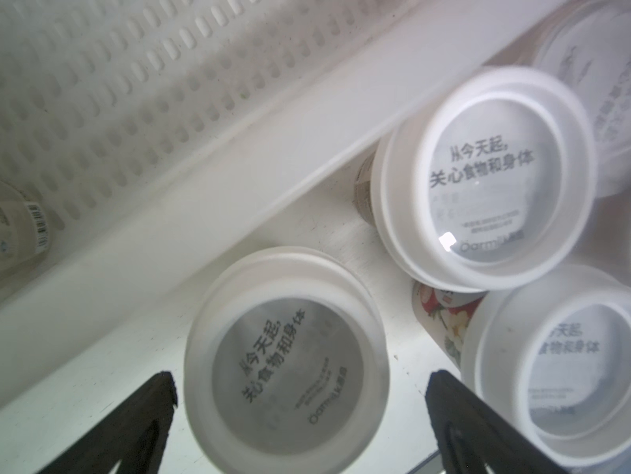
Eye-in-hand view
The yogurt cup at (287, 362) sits 1 cm from the gripper's fingertips.
